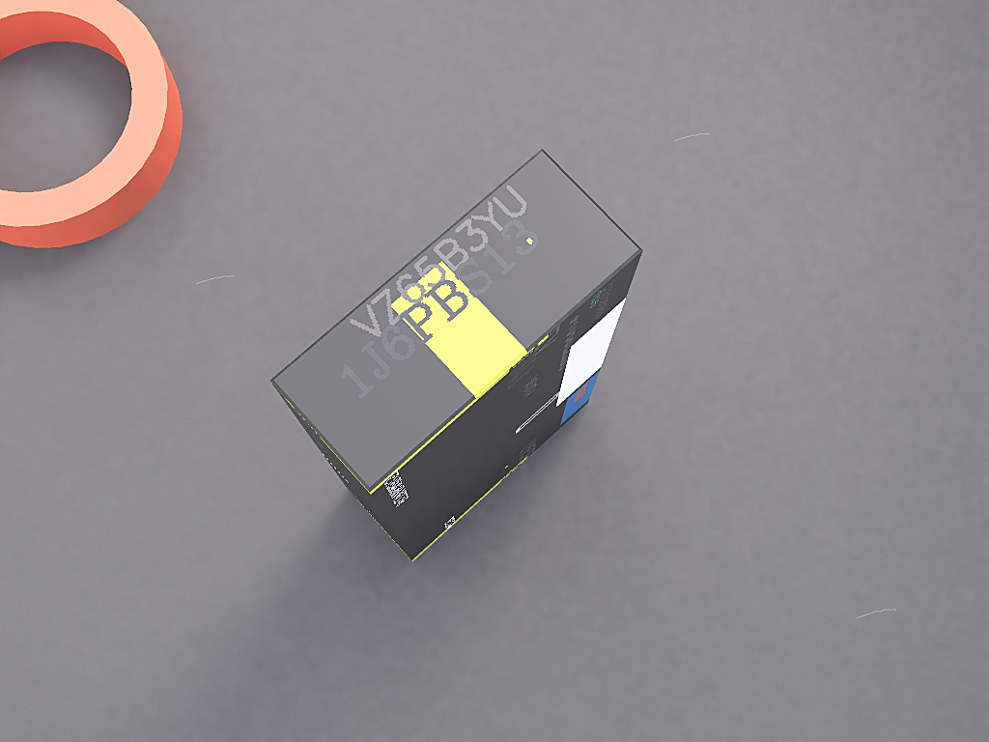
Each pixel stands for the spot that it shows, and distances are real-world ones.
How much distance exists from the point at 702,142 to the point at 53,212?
25.4 cm

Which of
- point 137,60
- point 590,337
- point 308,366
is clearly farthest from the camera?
point 137,60

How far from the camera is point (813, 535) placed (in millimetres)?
468

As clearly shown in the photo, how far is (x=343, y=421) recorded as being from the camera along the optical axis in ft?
0.979

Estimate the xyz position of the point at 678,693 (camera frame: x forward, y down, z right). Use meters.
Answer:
(0.454, 0.116, 0.067)

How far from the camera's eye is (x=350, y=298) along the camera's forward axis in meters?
0.489

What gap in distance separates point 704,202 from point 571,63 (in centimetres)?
8.0

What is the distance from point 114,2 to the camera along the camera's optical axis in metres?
0.493

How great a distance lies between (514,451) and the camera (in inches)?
16.96

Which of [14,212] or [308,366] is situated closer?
[308,366]

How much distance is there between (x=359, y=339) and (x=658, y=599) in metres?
0.206

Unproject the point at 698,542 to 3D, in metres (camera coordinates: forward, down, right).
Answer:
(0.467, 0.064, 0.076)

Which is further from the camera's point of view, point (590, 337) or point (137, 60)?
point (137, 60)

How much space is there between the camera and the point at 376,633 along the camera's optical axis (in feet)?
1.505

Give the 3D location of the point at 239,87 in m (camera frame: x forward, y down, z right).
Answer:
(0.511, -0.115, -0.104)

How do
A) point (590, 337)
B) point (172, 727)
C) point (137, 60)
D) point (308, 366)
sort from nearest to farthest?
1. point (308, 366)
2. point (590, 337)
3. point (172, 727)
4. point (137, 60)

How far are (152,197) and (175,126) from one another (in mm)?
30

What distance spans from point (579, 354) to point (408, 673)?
0.155 metres

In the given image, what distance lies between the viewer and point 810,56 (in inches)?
20.29

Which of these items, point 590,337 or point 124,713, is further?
point 124,713

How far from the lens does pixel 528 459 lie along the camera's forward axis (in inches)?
18.68

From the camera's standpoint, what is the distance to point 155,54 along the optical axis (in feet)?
1.600
